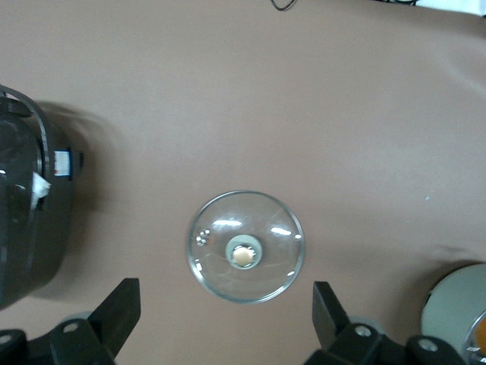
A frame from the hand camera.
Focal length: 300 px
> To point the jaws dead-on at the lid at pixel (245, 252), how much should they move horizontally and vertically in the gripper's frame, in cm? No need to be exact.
right by 1 cm / down by 10 cm
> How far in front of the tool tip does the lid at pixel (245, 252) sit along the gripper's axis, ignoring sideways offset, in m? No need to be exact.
0.39 m
